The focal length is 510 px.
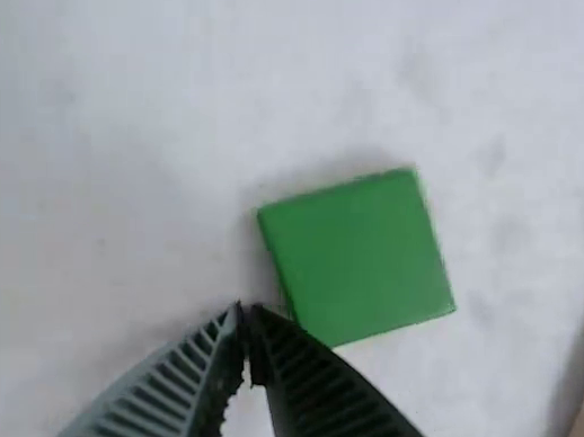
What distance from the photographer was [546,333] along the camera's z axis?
130mm

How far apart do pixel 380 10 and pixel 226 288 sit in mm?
71

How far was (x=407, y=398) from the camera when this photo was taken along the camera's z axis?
0.128 metres

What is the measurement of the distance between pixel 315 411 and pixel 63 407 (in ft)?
0.218

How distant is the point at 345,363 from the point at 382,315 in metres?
0.020

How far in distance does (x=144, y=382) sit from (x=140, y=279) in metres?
0.029

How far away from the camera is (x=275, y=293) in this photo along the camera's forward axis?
0.121 metres

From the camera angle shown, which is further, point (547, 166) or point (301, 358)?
point (547, 166)

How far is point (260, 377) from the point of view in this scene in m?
0.108

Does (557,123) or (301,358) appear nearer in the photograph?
(301,358)

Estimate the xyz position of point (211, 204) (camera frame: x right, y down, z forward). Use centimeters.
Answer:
(-1.8, -0.3, 11.6)

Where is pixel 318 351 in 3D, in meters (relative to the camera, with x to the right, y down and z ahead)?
(0.005, 0.027, 0.103)

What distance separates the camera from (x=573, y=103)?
4.78 inches

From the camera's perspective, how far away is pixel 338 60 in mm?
114

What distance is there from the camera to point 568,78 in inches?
4.74

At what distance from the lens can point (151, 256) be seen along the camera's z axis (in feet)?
0.380

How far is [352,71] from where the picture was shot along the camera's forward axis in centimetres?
11.5

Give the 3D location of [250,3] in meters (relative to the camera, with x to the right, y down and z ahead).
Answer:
(-0.009, -0.046, 0.110)

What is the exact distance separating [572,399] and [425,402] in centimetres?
3.8

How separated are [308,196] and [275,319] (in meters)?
0.028
